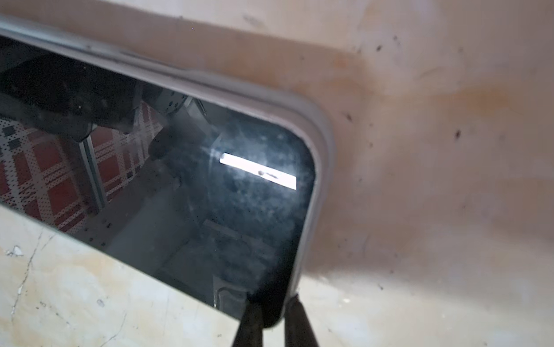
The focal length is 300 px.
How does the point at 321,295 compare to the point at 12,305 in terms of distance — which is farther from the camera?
the point at 12,305

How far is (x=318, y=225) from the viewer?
9.7 cm

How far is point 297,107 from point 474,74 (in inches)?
1.64

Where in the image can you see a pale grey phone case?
(209, 85)

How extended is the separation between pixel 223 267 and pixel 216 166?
0.114ft

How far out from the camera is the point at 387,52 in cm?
7.0

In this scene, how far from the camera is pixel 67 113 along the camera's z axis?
92 millimetres

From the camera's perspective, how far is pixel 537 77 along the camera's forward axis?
0.211 feet

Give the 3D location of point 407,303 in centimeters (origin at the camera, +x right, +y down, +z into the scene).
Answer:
(4.3, 4.0, 10.1)

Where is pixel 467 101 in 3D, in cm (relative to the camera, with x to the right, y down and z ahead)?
(4.5, -1.6, 7.0)

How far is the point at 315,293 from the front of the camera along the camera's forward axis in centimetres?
11.0

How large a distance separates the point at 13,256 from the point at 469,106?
214 millimetres

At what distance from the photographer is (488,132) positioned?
0.235ft

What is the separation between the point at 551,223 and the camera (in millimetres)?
77

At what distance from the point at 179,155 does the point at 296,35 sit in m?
0.04

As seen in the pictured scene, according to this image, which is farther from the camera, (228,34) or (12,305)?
(12,305)

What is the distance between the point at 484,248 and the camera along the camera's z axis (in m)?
0.09
